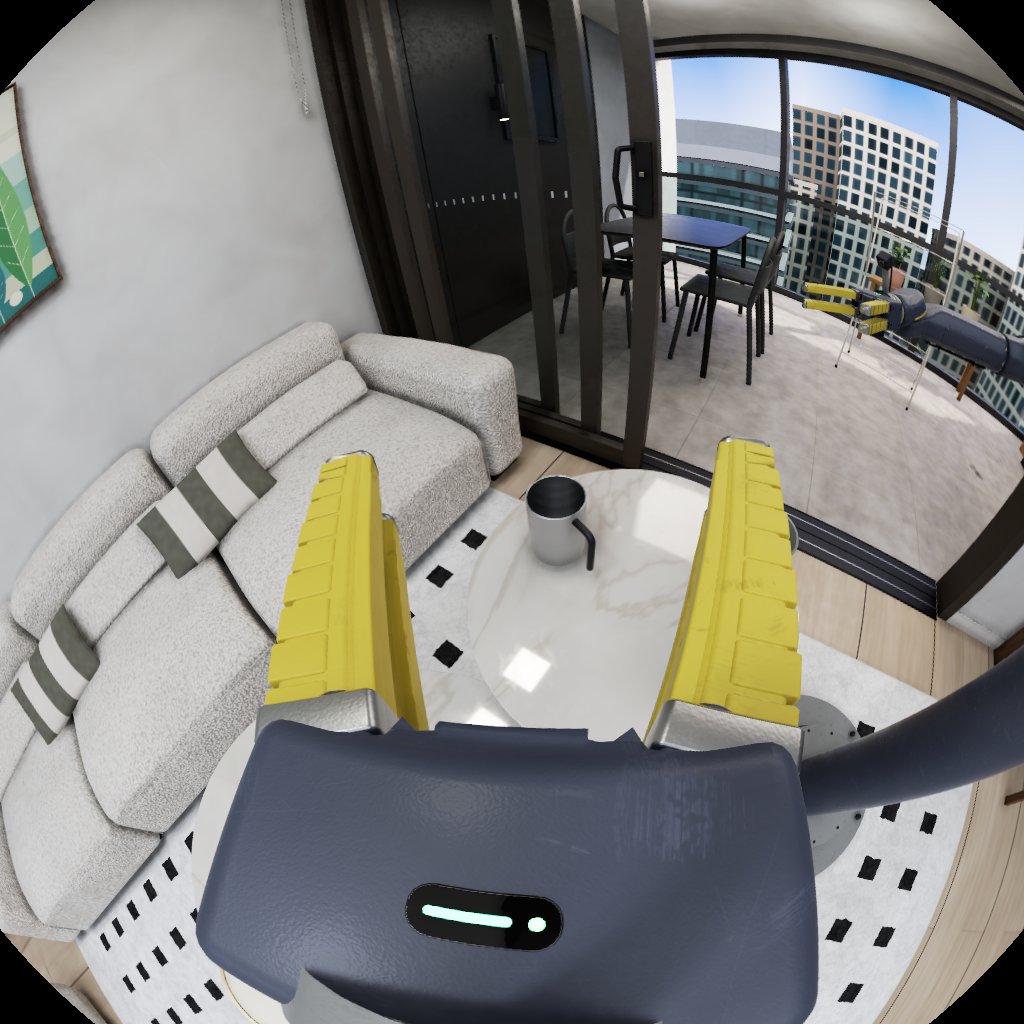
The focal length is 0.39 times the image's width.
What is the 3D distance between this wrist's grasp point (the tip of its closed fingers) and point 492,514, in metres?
1.291

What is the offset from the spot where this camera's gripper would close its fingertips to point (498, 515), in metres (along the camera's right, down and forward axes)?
(-0.060, 0.021, 1.282)

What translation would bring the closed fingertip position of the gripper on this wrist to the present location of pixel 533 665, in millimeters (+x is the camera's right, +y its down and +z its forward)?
(19, 227, 393)

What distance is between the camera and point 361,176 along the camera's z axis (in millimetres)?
1226

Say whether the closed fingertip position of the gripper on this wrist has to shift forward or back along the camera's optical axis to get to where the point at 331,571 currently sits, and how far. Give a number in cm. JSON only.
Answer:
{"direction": "back", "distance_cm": 5.8}

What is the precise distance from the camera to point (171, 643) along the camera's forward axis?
2.580 ft

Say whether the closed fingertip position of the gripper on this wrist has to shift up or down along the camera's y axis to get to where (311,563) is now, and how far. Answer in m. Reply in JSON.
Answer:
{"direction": "down", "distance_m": 0.021}

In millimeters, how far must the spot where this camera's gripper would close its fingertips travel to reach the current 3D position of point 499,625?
479

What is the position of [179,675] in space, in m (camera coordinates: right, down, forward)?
(-0.894, 0.440, 0.742)

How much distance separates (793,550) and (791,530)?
0.047 metres

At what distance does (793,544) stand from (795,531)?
2.0 cm

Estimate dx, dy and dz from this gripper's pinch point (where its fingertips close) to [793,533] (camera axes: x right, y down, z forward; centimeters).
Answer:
(40.9, 4.1, 34.6)

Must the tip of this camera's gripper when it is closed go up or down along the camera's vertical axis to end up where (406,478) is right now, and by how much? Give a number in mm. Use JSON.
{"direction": "up", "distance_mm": 93}

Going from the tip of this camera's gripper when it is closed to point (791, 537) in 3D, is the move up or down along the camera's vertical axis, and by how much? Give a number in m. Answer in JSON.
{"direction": "down", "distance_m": 0.047}

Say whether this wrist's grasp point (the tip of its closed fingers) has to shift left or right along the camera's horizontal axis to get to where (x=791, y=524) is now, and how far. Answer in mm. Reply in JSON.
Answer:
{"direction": "right", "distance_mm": 409}

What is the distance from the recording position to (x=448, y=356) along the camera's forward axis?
1.313m

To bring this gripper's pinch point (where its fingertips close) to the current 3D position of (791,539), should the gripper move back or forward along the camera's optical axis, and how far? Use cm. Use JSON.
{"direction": "forward", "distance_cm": 35.2}

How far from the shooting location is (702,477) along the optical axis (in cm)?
144.4

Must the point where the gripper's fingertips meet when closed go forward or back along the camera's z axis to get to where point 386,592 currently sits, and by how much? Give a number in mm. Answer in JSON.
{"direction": "back", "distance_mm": 23}
